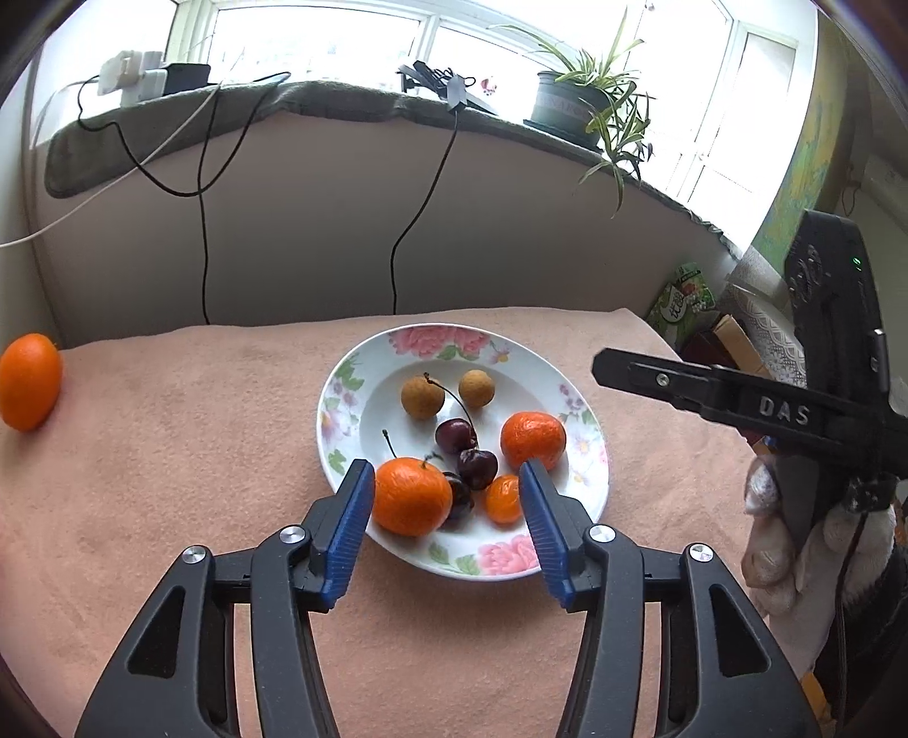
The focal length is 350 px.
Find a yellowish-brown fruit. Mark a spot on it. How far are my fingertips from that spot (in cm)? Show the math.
Where the fingertips would meet: pixel (446, 468), depth ≈ 13.1 cm
Yellowish-brown fruit: pixel (420, 398), depth ≈ 21.2 cm
Forward = object depth - fingertip depth = 21.2 - 13.1 = 8.1 cm
Right of the fingertips ≈ -1.6 cm
Down from the fingertips ≈ -2.2 cm
Distance = √(forward² + right² + down²) = √(8.1² + (-1.6)² + (-2.2)²) = 8.5 cm
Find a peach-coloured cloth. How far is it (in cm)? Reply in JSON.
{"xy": [171, 441], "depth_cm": 16.1}
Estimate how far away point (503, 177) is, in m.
0.385
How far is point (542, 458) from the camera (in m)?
0.193
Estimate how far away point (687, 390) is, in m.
0.112
